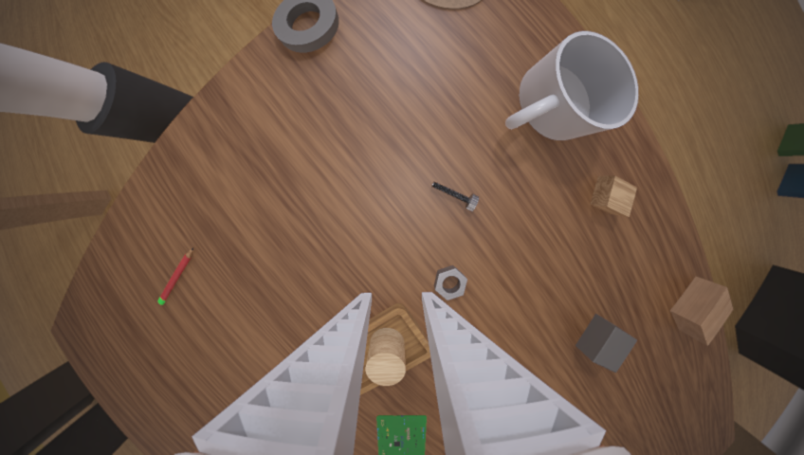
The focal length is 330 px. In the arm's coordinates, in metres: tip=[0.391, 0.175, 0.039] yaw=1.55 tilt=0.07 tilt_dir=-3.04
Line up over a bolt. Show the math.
Bolt: pixel (457, 195)
Going straight down, the gripper lands at: (397, 246)
Error right in the picture ≈ 0.052 m
Error up in the picture ≈ 0.044 m
Picture right, in the arm's axes = (cos(yaw), sin(yaw)) = (cos(1.55), sin(1.55)) = (0.021, 1.000)
Picture up, in the arm's axes = (-sin(yaw), cos(yaw)) = (-1.000, 0.021)
Move = error right * picture right + error up * picture up = 0.052 * (0.021, 1.000) + 0.044 * (-1.000, 0.021) = (-0.043, 0.053) m
Target = tip + move = (0.391, 0.175) + (-0.043, 0.053) = (0.348, 0.228) m
Distance to move = sqrt((-0.043)^2 + 0.053^2) = 0.068 m
Lined up before moving (within 0.02 m)? 0.068 >= 0.02, so no
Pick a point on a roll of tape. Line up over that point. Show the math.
Roll of tape: pixel (310, 36)
Going straight down, the gripper lands at: (397, 246)
Error right in the picture ≈ -0.075 m
Error up in the picture ≈ 0.188 m
Picture right, in the arm's axes = (cos(yaw), sin(yaw)) = (cos(1.55), sin(1.55)) = (0.021, 1.000)
Picture up, in the arm's axes = (-sin(yaw), cos(yaw)) = (-1.000, 0.021)
Move = error right * picture right + error up * picture up = -0.075 * (0.021, 1.000) + 0.188 * (-1.000, 0.021) = (-0.190, -0.071) m
Target = tip + move = (0.391, 0.175) + (-0.190, -0.071) = (0.201, 0.104) m
Distance to move = sqrt((-0.190)^2 + (-0.071)^2) = 0.203 m
Lined up before moving (within 0.02 m)? 0.203 >= 0.02, so no
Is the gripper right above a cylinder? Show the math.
Cylinder: pixel (386, 357)
Going straight down, the gripper lands at: (397, 246)
Error right in the picture ≈ -0.009 m
Error up in the picture ≈ -0.082 m
Picture right, in the arm's axes = (cos(yaw), sin(yaw)) = (cos(1.55), sin(1.55)) = (0.021, 1.000)
Picture up, in the arm's axes = (-sin(yaw), cos(yaw)) = (-1.000, 0.021)
Move = error right * picture right + error up * picture up = -0.009 * (0.021, 1.000) + (-0.082) * (-1.000, 0.021) = (0.082, -0.011) m
Target = tip + move = (0.391, 0.175) + (0.082, -0.011) = (0.473, 0.164) m
Distance to move = sqrt(0.082^2 + (-0.011)^2) = 0.083 m
Lined up (within 0.02 m)? 0.083 >= 0.02, so no
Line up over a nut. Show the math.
Nut: pixel (456, 288)
Going straight down, the gripper lands at: (397, 246)
Error right in the picture ≈ 0.053 m
Error up in the picture ≈ -0.038 m
Picture right, in the arm's axes = (cos(yaw), sin(yaw)) = (cos(1.55), sin(1.55)) = (0.021, 1.000)
Picture up, in the arm's axes = (-sin(yaw), cos(yaw)) = (-1.000, 0.021)
Move = error right * picture right + error up * picture up = 0.053 * (0.021, 1.000) + (-0.038) * (-1.000, 0.021) = (0.039, 0.052) m
Target = tip + move = (0.391, 0.175) + (0.039, 0.052) = (0.430, 0.227) m
Distance to move = sqrt(0.039^2 + 0.052^2) = 0.065 m
Lined up before moving (within 0.02 m)? 0.065 >= 0.02, so no
